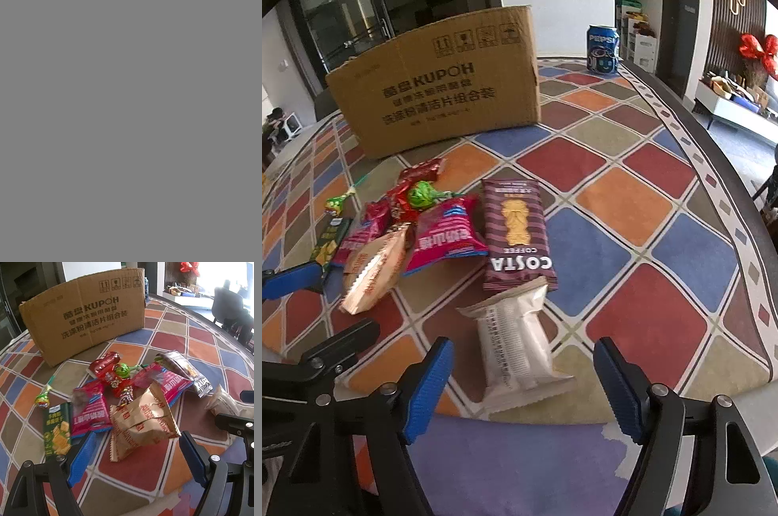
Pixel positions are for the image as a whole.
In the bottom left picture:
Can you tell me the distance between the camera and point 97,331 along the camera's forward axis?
0.229 m

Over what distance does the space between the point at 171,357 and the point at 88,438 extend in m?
0.157

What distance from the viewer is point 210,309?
2.113m

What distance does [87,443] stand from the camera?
92 millimetres

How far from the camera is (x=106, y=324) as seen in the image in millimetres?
226

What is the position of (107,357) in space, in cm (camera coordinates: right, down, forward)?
(-3.2, -5.1, 20.1)

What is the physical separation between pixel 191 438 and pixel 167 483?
0.199 ft

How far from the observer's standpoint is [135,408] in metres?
0.116

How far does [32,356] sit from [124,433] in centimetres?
35.2

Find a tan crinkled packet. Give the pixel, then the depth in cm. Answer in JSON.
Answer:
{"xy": [143, 423], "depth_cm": 10.6}

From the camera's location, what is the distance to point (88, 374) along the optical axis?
0.688 ft

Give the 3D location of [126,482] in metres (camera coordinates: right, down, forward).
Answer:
(-0.003, 0.097, 0.108)

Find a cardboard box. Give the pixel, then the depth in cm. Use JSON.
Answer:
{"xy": [85, 312], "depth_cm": 18.7}

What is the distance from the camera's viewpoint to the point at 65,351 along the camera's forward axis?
0.732 ft

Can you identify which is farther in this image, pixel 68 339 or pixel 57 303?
pixel 68 339

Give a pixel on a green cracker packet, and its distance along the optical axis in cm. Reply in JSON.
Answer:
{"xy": [56, 429], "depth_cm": 14.5}

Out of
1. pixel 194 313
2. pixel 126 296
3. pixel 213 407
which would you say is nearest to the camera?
pixel 213 407

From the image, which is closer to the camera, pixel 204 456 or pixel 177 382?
pixel 204 456

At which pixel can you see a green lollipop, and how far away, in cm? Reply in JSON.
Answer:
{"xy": [43, 398], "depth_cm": 16.5}

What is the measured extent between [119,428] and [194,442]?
2.77 inches

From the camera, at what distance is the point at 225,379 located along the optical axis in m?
0.171
